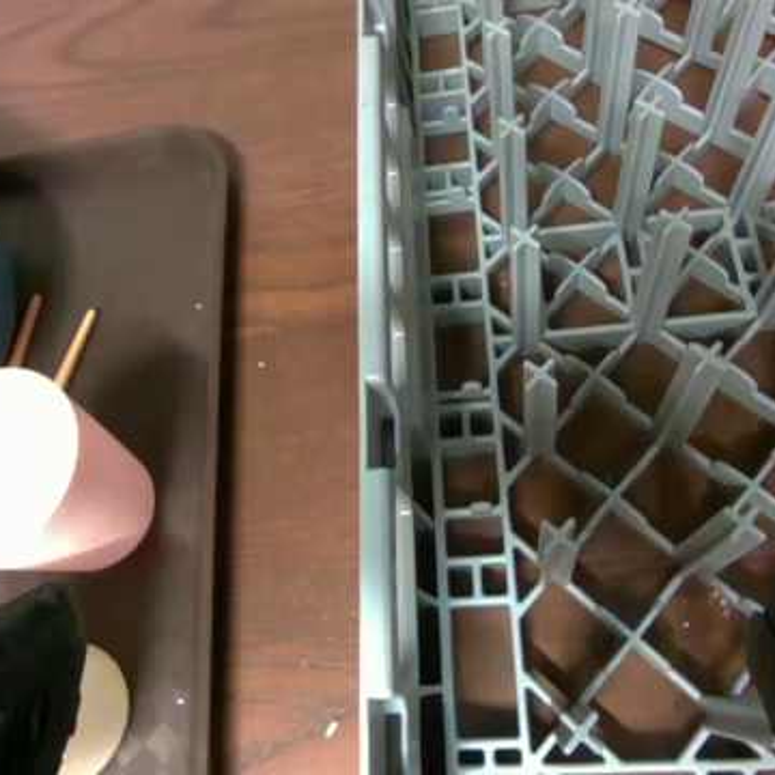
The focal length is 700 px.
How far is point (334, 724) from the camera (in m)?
0.284
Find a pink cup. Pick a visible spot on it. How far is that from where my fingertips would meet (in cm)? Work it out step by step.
Where the fingertips would meet: at (405, 640), depth ≈ 9.5 cm
Pink cup: at (18, 487), depth ≈ 25.2 cm
Ahead = object depth − fingertip depth = 25.2 − 9.5 = 15.7 cm
Right of the fingertips ≈ -14.1 cm
Down from the fingertips ≈ 0.3 cm
Straight-line distance = √(ahead² + right² + down²) = √(15.7² + (-14.1)² + 0.3²) = 21.1 cm
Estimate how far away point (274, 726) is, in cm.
28.7
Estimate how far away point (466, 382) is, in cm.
31.0
